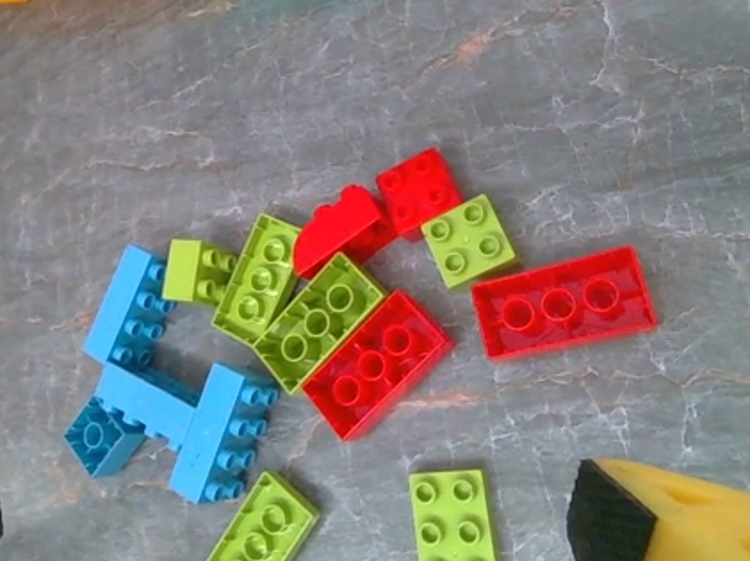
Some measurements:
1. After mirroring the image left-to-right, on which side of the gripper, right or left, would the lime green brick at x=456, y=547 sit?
Left.
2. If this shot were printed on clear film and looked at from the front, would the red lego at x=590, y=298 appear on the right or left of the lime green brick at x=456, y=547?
Right.
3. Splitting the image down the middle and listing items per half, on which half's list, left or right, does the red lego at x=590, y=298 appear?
Right.
